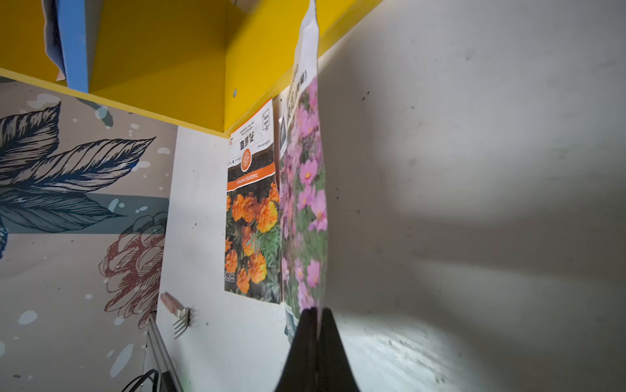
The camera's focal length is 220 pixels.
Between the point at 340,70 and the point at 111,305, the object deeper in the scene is the point at 111,305.
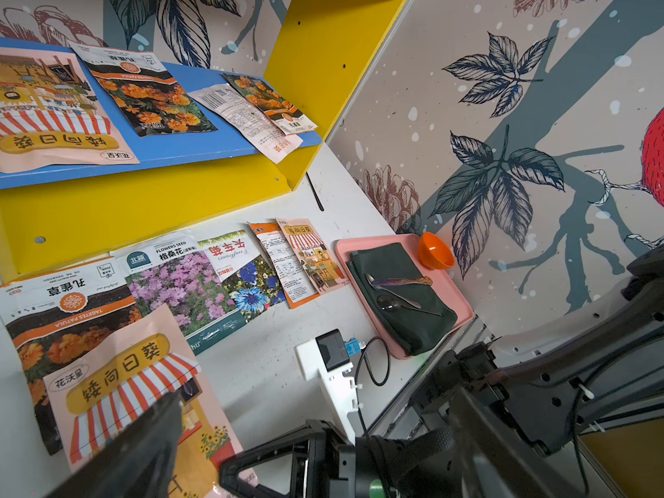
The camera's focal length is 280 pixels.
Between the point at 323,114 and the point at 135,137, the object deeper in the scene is the point at 323,114.
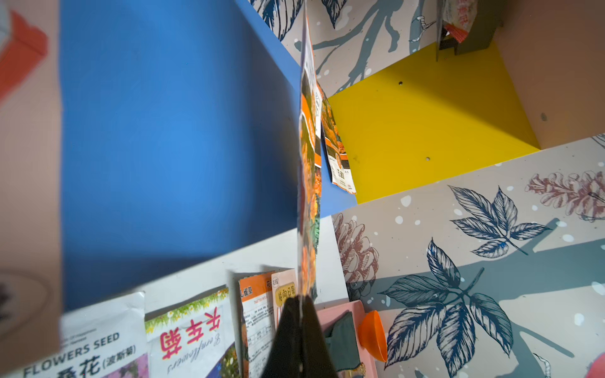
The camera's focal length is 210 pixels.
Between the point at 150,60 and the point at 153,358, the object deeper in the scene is the point at 153,358.
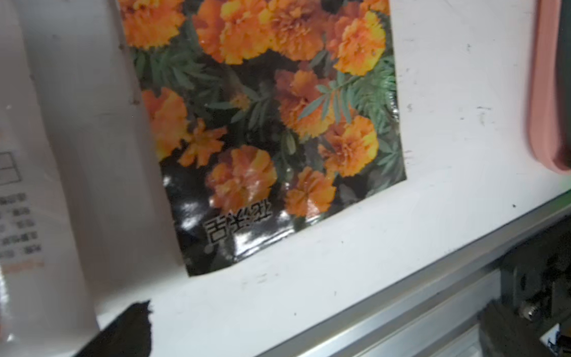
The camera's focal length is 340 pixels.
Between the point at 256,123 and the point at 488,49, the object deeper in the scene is the point at 488,49.
